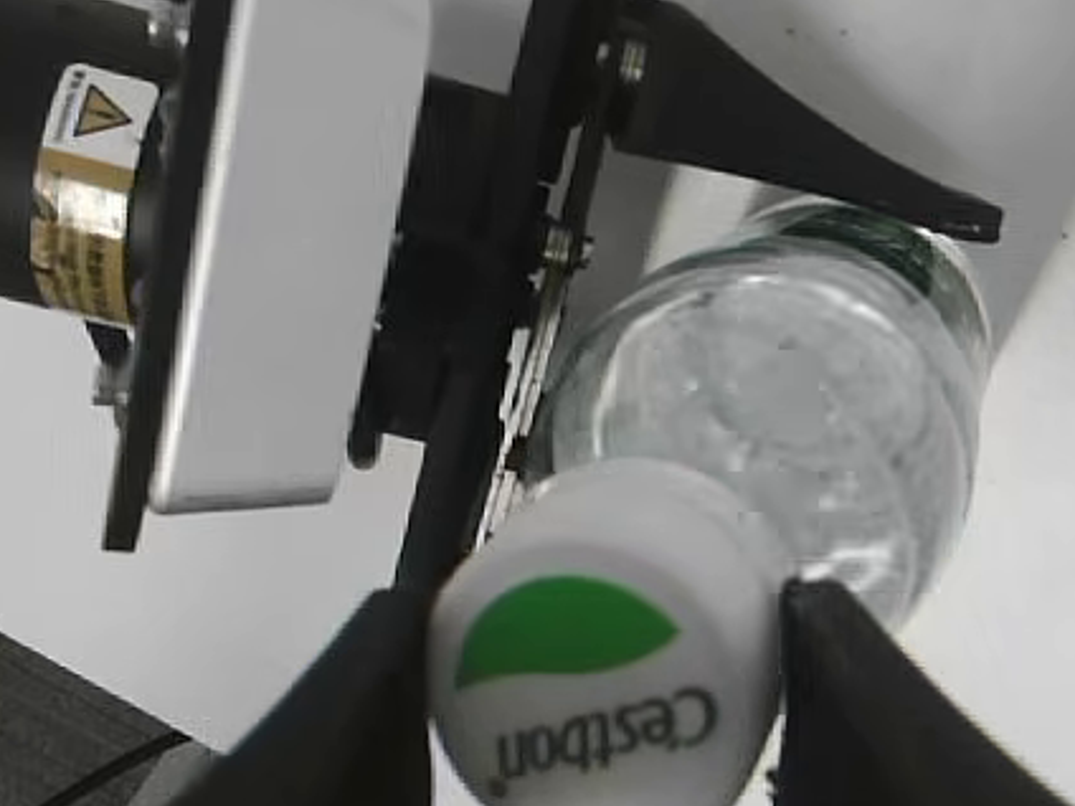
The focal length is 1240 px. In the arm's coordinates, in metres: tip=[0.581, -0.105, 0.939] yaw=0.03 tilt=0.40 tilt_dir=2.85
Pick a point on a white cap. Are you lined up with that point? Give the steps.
White cap: pixel (604, 685)
Going straight down, the gripper lands at: (609, 686)
Gap right in the picture ≈ 0.004 m
Gap up in the picture ≈ 0.007 m
Picture right, in the arm's axes = (cos(yaw), sin(yaw)) = (cos(0.03), sin(0.03)) = (1.000, 0.030)
Picture up, in the arm's axes = (-sin(yaw), cos(yaw)) = (-0.030, 1.000)
Move = gap right × picture right + gap up × picture up = 0.004 × (1.000, 0.030) + 0.007 × (-0.030, 1.000) = (0.004, 0.007) m
Target = tip + move = (0.581, -0.105) + (0.004, 0.007) = (0.585, -0.098) m
Length of the move = √(0.004² + 0.007²) = 0.008 m
Lined up (within 0.02 m)? 0.008 < 0.02, so yes
